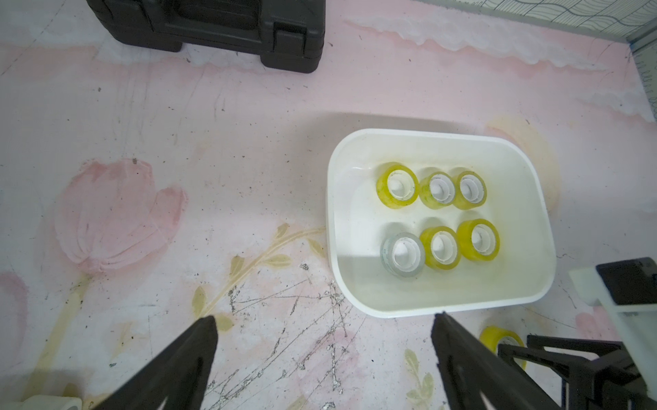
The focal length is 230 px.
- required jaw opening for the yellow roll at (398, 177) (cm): 5
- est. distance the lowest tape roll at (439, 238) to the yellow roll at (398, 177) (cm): 9
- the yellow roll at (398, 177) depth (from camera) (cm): 29
